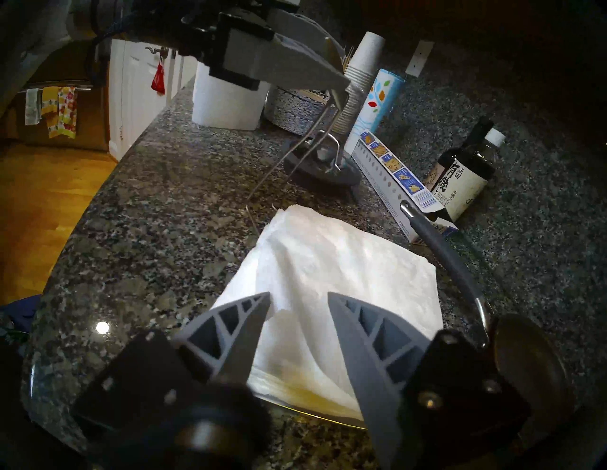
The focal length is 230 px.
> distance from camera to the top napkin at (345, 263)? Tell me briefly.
Its depth is about 20.2cm.
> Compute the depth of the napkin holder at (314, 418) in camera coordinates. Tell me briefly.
The camera is 14.5cm from the napkin holder at (314, 418).
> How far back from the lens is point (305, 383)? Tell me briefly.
Point (305, 383) sits about 12.3cm away.
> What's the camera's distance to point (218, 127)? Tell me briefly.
The camera is 44.5cm from point (218, 127).
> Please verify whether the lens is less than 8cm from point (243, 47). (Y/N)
N
